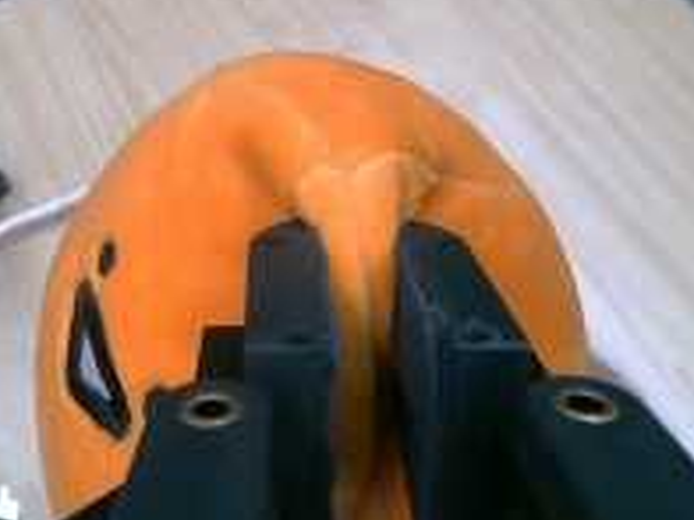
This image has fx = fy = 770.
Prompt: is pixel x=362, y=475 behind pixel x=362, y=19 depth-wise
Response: no

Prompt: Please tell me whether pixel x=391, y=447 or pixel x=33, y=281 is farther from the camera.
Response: pixel x=33, y=281

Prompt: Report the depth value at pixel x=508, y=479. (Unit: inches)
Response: 3.2 in

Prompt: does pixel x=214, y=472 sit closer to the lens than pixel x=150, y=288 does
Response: yes

